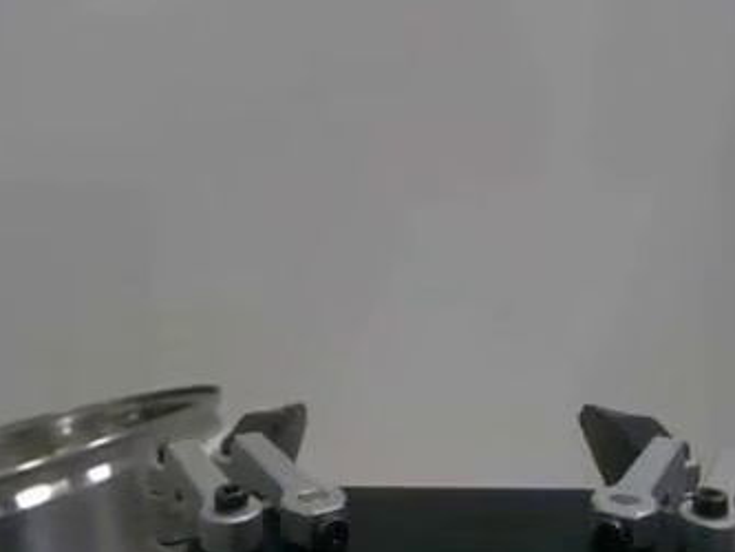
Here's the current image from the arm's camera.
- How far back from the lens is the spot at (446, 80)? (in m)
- 0.62 meters
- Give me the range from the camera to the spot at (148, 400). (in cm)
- 55 centimeters
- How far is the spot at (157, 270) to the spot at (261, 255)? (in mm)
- 92 millimeters
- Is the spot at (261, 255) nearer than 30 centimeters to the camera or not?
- no
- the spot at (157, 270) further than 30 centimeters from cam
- yes
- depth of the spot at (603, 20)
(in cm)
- 60 centimeters
